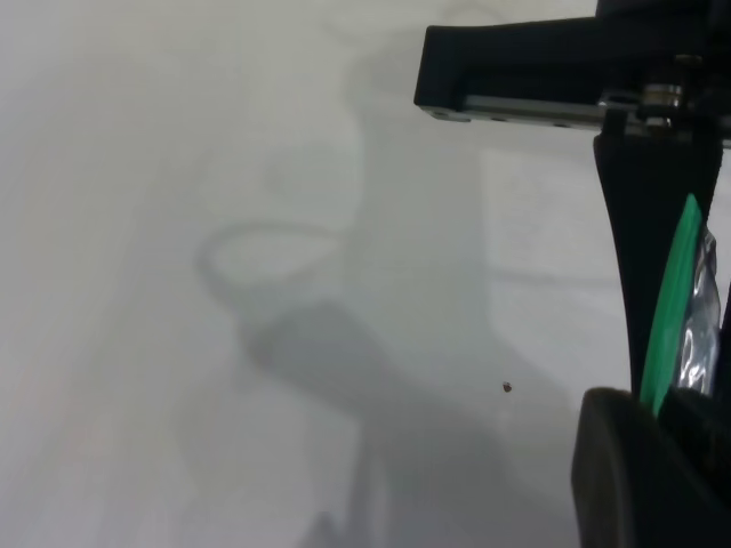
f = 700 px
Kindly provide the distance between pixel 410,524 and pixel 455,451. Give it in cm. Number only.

3.5

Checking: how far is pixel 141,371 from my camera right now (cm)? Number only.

27.8

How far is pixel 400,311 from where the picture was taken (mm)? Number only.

315

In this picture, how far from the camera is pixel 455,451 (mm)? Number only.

292

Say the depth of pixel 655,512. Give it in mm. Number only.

87

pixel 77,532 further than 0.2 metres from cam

yes

